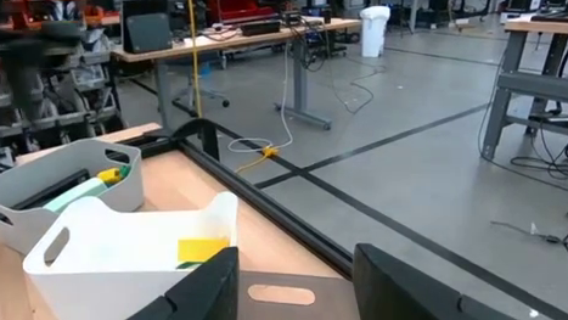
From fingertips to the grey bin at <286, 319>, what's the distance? The grey bin at <286, 319> is 25.3 cm away.
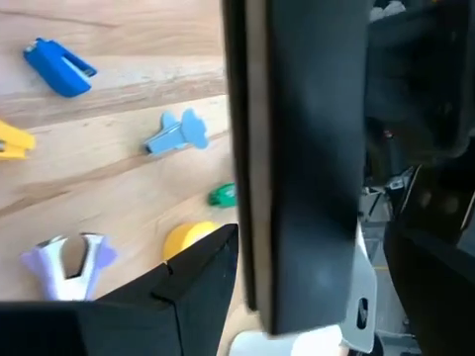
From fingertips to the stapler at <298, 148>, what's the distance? The stapler at <298, 148> is 3.2 cm away.
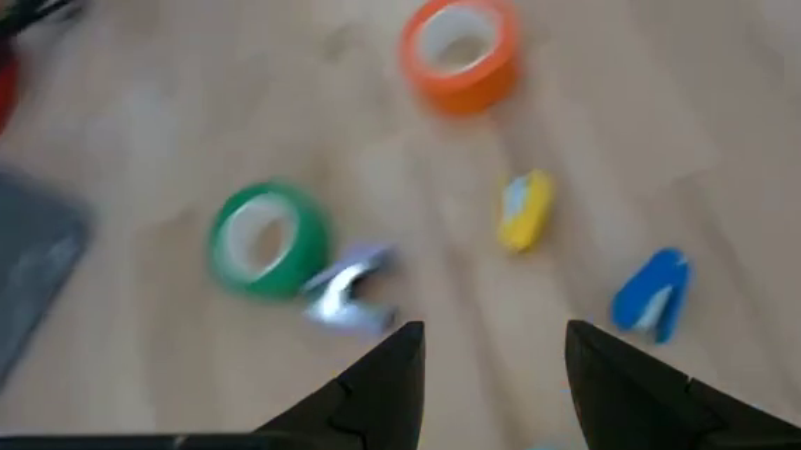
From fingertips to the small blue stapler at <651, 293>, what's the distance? The small blue stapler at <651, 293> is 10.6 cm away.
